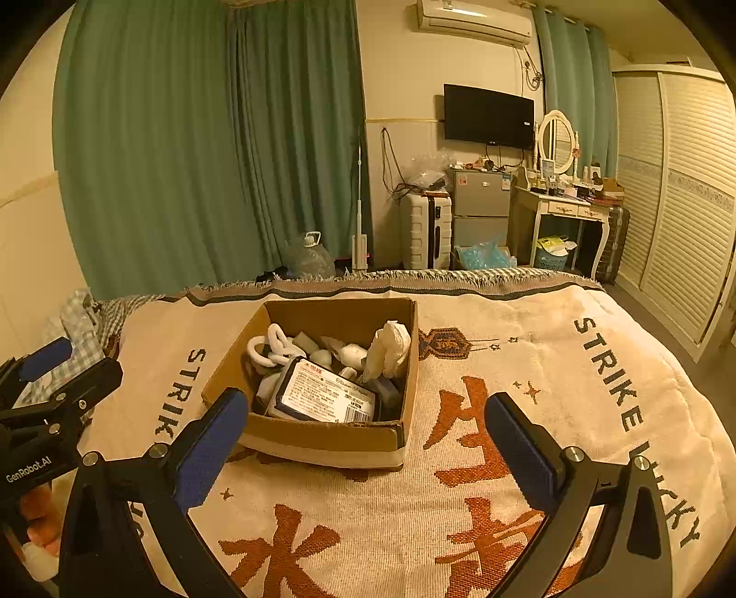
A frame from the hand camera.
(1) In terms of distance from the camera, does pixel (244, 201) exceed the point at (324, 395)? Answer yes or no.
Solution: yes
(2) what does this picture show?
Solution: a bedroom seen from between dark gripper jaws, with an open box of odds and ends on a cream patterned bed cover, and green curtains, a tv, a suitcase and a dressing table behind it.
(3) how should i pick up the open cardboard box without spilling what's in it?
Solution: support it from underneath or grip two opposite sides, and keep it level since the top is open.
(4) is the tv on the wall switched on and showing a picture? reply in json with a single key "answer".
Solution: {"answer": "no"}
